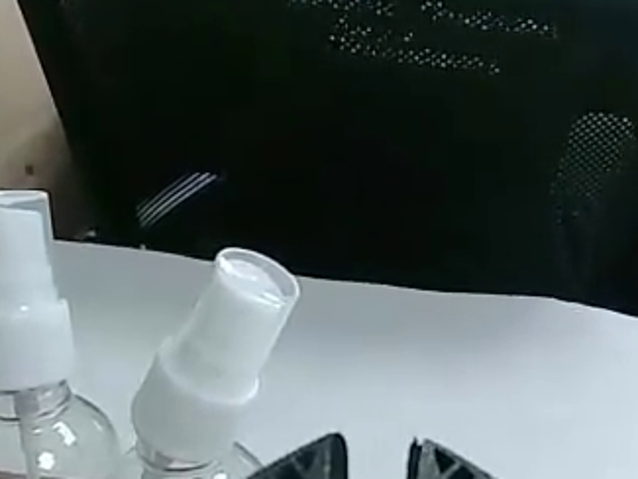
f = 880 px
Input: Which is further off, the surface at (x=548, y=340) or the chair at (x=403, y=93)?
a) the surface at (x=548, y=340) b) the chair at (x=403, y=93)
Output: b
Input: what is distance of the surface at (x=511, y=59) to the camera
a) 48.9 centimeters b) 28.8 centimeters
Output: a
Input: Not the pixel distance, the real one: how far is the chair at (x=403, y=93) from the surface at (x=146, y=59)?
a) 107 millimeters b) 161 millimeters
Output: b
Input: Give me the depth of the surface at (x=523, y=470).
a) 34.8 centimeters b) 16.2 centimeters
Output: a
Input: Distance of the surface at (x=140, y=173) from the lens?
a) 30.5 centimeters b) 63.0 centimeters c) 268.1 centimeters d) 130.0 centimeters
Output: b
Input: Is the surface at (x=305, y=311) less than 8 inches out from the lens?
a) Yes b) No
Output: b
